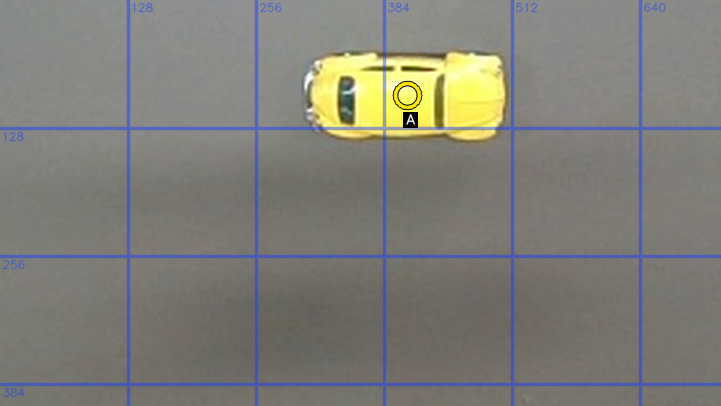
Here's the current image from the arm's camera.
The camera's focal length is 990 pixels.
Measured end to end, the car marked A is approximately 109 mm.
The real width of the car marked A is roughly 45 mm.
